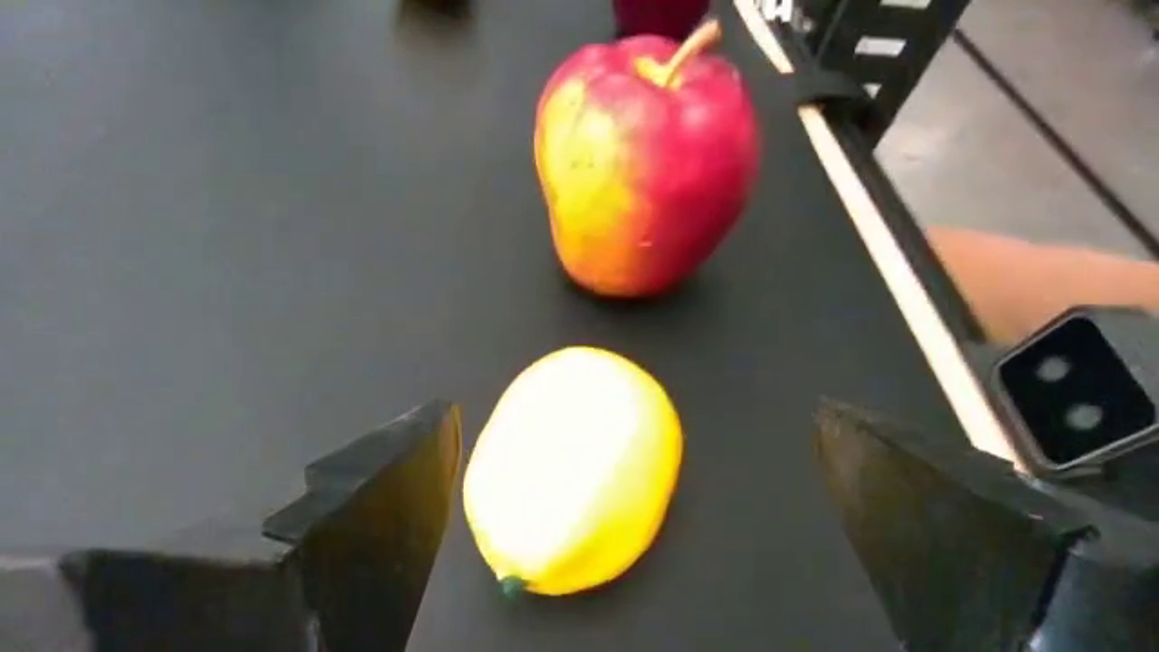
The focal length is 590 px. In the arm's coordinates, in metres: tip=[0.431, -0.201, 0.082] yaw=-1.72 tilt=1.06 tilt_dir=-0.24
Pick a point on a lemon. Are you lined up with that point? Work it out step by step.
Lemon: pixel (573, 468)
Going straight down, the gripper lands at: (604, 513)
Gap right in the picture ≈ -0.007 m
Gap up in the picture ≈ 0.009 m
Picture right, in the arm's axes = (cos(yaw), sin(yaw)) = (cos(-1.72), sin(-1.72)) = (-0.149, -0.989)
Picture up, in the arm's axes = (-sin(yaw), cos(yaw)) = (0.989, -0.149)
Move = gap right × picture right + gap up × picture up = -0.007 × (-0.149, -0.989) + 0.009 × (0.989, -0.149) = (0.010, 0.006) m
New position = tip + move = (0.431, -0.201) + (0.010, 0.006) = (0.441, -0.195) m
Length of the move = √(0.010² + 0.006²) = 0.012 m
Lined up (within 0.02 m)? 0.012 < 0.02, so yes
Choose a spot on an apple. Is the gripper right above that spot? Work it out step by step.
Apple: pixel (645, 115)
Going straight down, the gripper lands at: (604, 513)
Gap right in the picture ≈ 0.007 m
Gap up in the picture ≈ 0.100 m
Picture right, in the arm's axes = (cos(yaw), sin(yaw)) = (cos(-1.72), sin(-1.72)) = (-0.149, -0.989)
Picture up, in the arm's axes = (-sin(yaw), cos(yaw)) = (0.989, -0.149)
Move = gap right × picture right + gap up × picture up = 0.007 × (-0.149, -0.989) + 0.100 × (0.989, -0.149) = (0.098, -0.022) m
New position = tip + move = (0.431, -0.201) + (0.098, -0.022) = (0.529, -0.223) m
Length of the move = √(0.098² + (-0.022)²) = 0.100 m
Lined up (within 0.02 m)? 0.100 ≥ 0.02, so no
